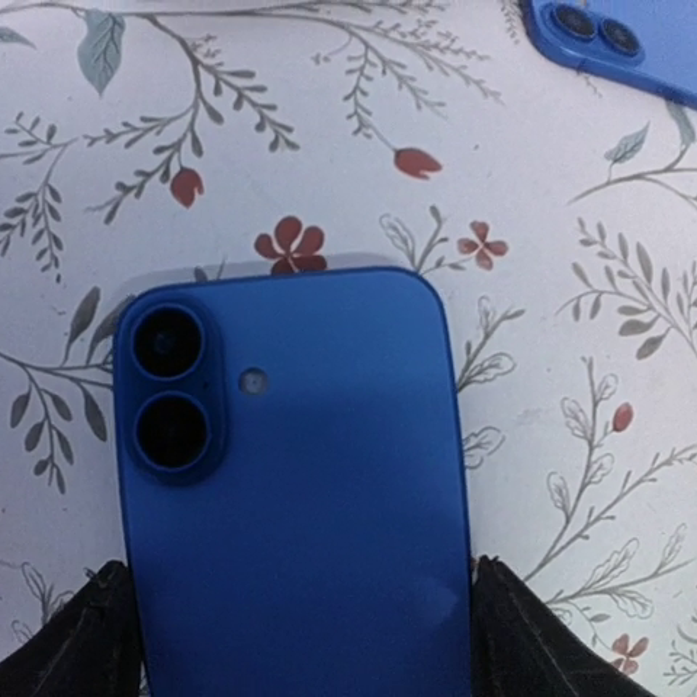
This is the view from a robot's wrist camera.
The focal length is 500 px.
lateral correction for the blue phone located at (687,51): Right.
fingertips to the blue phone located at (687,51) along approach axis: 94 millimetres.
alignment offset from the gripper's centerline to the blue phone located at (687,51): Right 140 millimetres, then up 131 millimetres.
